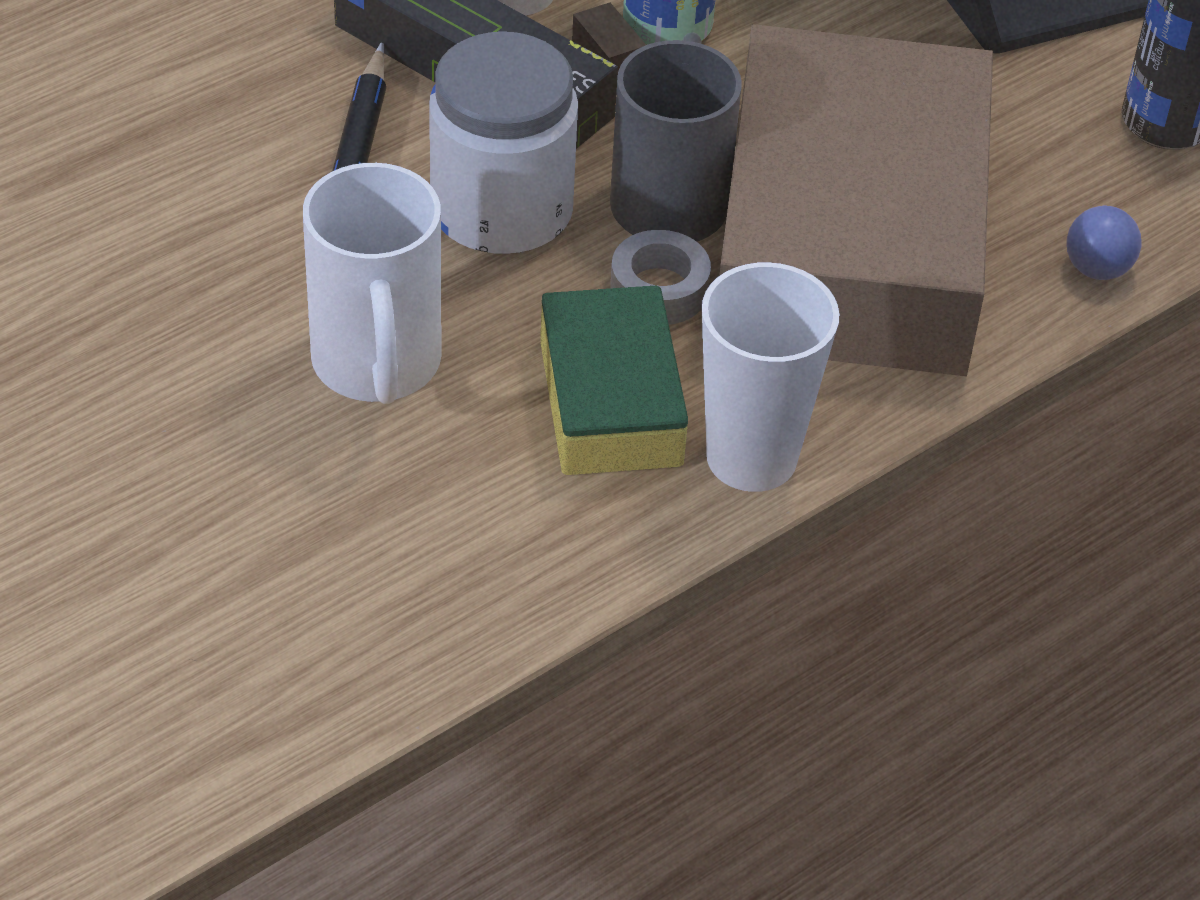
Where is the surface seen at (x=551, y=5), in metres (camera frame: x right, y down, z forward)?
(-0.029, -0.263, 1.588)

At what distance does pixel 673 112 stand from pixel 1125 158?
26.3cm

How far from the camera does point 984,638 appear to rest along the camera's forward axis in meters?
2.143

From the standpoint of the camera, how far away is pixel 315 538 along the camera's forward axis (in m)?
1.315

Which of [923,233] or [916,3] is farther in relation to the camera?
[916,3]

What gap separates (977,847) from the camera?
2013mm

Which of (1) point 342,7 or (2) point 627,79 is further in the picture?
(1) point 342,7

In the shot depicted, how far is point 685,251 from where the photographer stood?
143.0 centimetres

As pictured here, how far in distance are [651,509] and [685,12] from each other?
0.347 m

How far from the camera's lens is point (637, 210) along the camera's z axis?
144.8 centimetres

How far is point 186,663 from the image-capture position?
126.2cm

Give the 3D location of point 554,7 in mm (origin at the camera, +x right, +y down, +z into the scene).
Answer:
(-27, -261, 1587)

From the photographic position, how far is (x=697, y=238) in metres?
1.461

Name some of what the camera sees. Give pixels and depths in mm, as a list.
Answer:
- ball [1104,242]: 1427 mm
- jar [503,142]: 1387 mm

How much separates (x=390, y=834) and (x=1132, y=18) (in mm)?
824

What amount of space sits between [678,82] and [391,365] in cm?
26.0

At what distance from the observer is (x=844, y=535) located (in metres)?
2.207

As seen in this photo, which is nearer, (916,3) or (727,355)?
(727,355)
